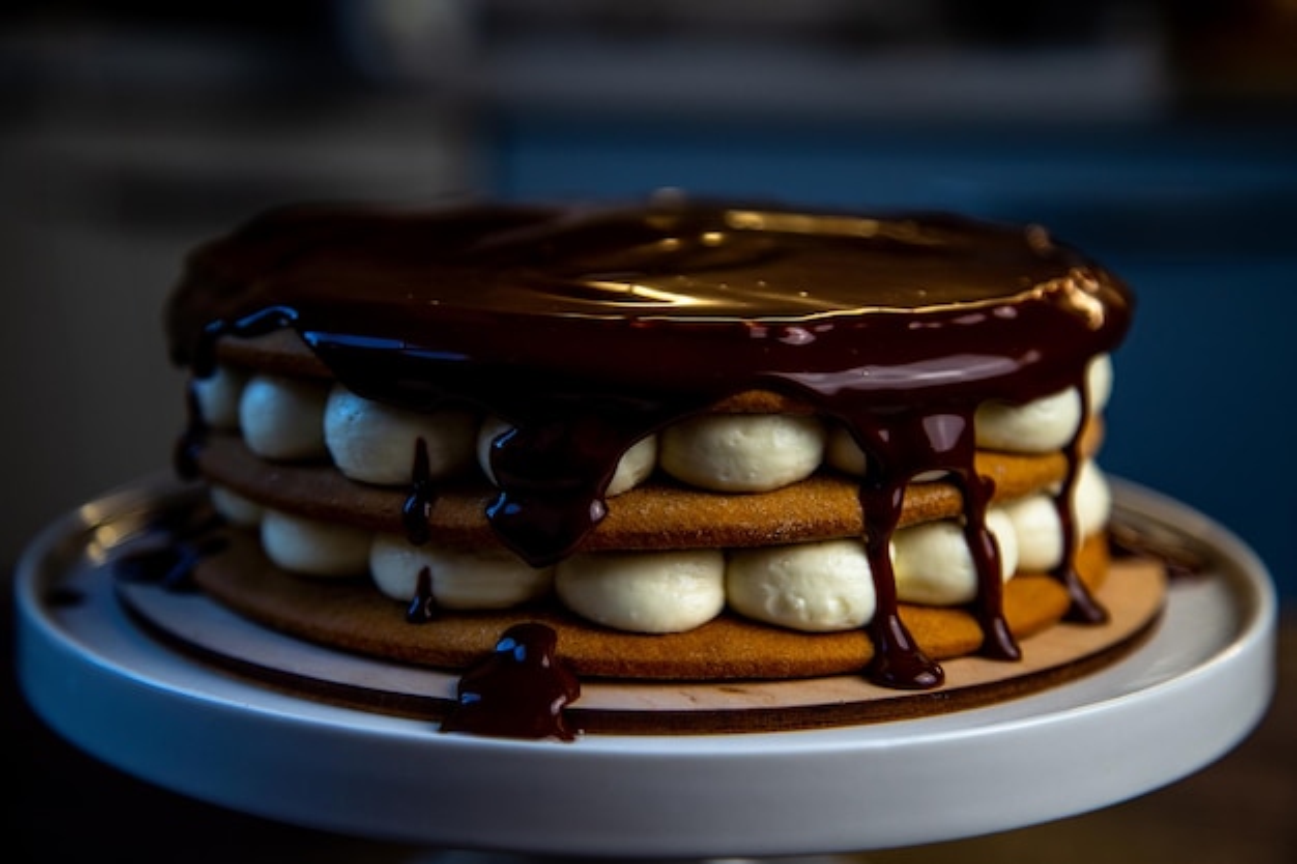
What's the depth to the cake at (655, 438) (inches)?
20.1 in
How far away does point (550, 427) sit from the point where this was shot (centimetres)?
49.4 cm
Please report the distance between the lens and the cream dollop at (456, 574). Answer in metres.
0.518 m
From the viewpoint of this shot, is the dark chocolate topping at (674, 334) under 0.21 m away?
no
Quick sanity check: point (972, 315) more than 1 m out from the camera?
no
